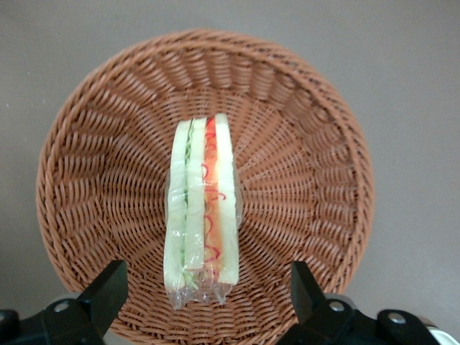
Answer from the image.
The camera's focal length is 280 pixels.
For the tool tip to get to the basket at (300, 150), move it 8.2 cm right, 5.8 cm up and 12.8 cm forward.
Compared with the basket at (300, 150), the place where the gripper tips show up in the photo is lower.
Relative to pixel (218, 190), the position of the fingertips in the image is lower.
